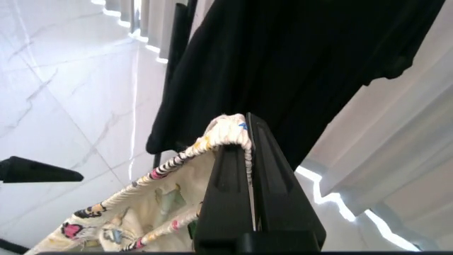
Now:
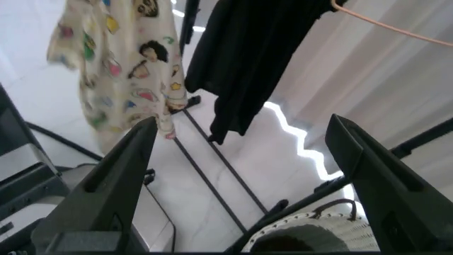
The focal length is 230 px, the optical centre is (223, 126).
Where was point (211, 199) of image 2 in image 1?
out of view
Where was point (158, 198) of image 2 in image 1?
out of view
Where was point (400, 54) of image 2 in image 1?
[418, 95]
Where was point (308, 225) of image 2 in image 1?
out of view
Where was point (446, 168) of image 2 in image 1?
out of view
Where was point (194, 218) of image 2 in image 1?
out of view
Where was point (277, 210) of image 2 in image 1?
out of view
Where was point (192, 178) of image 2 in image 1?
out of view
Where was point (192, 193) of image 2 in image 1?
out of view
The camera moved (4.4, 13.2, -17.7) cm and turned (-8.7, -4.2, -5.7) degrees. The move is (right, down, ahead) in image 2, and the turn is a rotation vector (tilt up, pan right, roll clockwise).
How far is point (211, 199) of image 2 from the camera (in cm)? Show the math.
In image 1: out of view, so can't triangulate
Depth ≈ 102.8 cm
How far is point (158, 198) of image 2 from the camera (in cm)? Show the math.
In image 1: out of view, so can't triangulate
Depth ≈ 96.1 cm
